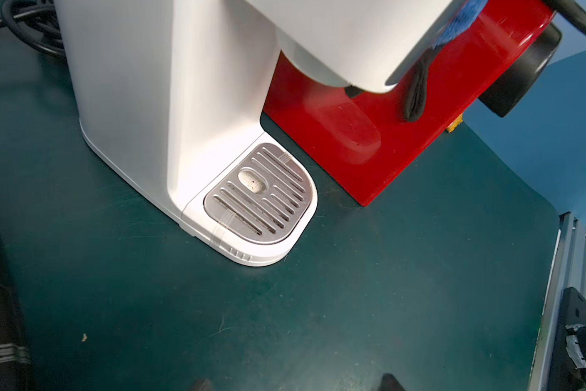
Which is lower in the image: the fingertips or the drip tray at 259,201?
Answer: The fingertips are lower in the image.
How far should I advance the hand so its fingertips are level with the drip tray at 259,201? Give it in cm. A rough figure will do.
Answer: 14 centimeters in the pointing direction.
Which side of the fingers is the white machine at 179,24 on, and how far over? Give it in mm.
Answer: 50 millimeters to the left, approximately.
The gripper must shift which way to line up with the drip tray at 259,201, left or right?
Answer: Left, no doubt.
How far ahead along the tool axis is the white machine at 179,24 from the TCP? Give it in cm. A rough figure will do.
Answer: 8 centimeters or so.
